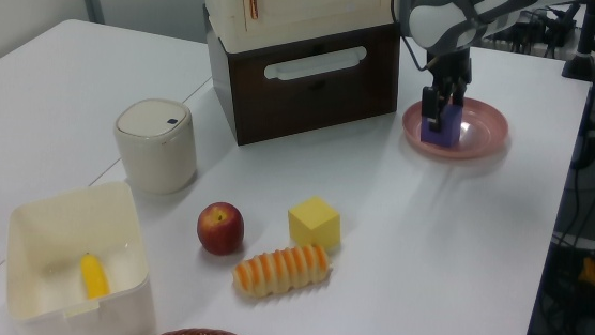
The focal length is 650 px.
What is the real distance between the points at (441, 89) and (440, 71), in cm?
3.6
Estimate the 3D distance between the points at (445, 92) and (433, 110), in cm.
4.6
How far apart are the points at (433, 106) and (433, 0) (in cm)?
25.9
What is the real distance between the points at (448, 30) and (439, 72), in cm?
21.6
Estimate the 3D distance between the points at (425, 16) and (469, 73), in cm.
31.4
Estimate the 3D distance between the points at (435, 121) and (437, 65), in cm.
11.0
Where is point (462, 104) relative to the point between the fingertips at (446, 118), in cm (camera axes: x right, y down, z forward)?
3.6, -2.7, 1.4
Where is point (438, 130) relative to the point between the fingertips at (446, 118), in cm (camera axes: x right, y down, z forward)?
-2.7, 2.1, -3.6
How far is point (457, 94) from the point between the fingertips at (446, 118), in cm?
5.3
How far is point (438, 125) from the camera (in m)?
1.224
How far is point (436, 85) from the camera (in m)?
1.188
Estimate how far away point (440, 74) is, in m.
1.177
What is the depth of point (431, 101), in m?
1.178
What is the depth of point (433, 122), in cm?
121.7
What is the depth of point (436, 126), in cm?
121.9
